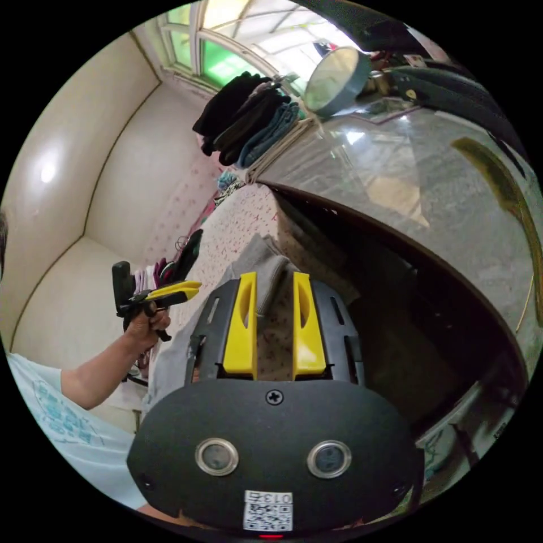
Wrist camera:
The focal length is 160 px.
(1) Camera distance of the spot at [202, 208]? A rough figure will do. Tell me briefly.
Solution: The camera is 2.9 m from the spot at [202, 208].
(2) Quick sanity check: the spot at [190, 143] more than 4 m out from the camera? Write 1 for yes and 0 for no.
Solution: 0
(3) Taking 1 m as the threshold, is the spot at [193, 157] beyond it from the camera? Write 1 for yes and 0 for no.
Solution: 1
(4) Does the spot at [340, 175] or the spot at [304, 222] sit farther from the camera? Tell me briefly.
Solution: I'd go with the spot at [304, 222].
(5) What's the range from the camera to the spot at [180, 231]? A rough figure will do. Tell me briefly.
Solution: About 2.9 m from the camera.
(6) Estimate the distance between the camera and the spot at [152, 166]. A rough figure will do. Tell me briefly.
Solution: Close to 2.1 m.
